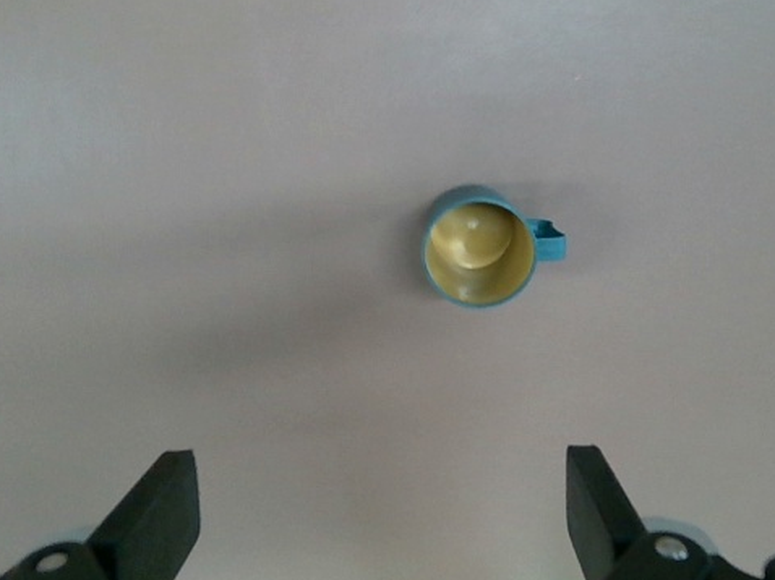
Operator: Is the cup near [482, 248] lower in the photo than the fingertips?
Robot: No.
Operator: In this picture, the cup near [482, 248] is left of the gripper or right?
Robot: Right.
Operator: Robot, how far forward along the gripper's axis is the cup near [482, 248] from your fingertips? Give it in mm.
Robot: 372 mm.
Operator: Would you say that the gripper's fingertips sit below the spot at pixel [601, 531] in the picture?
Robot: No.
